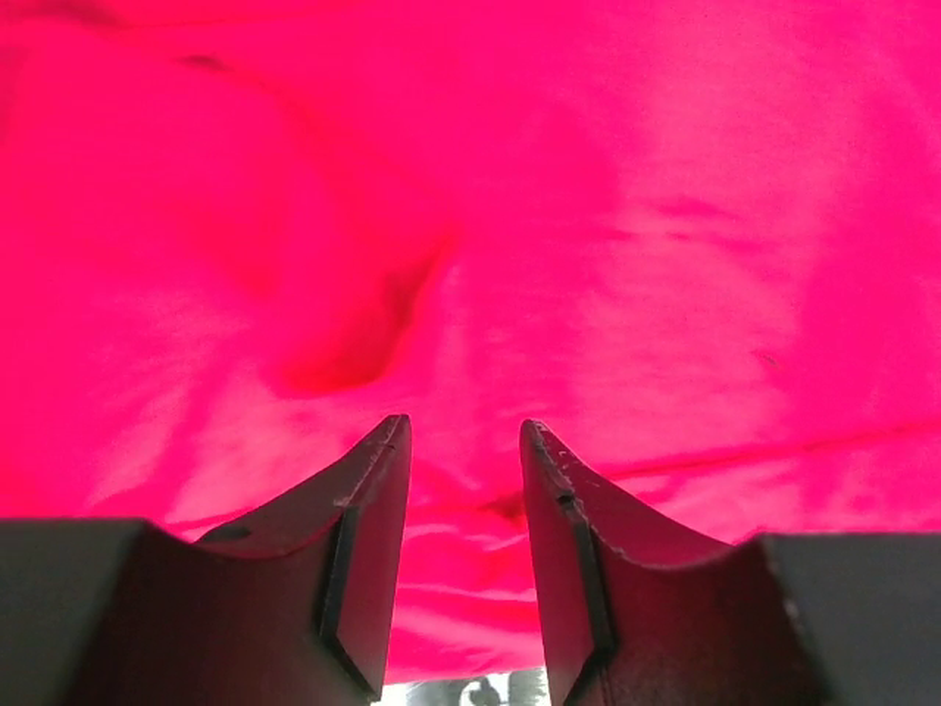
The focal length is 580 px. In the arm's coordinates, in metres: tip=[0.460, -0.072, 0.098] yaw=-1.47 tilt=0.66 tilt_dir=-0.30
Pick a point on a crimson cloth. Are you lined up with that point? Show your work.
Crimson cloth: pixel (641, 227)
Going straight down, the gripper lands at: (406, 354)
Offset right in the image ~ 0.098 m
Offset up in the image ~ 0.048 m
Image right, in the arm's axes = (cos(yaw), sin(yaw)) = (cos(-1.47), sin(-1.47)) = (0.101, -0.995)
Image up, in the arm's axes = (-sin(yaw), cos(yaw)) = (0.995, 0.101)
Move = offset right * image right + offset up * image up = 0.098 * (0.101, -0.995) + 0.048 * (0.995, 0.101) = (0.058, -0.093) m
Goal = tip + move = (0.460, -0.072) + (0.058, -0.093) = (0.518, -0.165) m
Distance to move = sqrt(0.058**2 + (-0.093)**2) = 0.110 m
Lined up (within 0.02 m)? 0.110 >= 0.02, so no
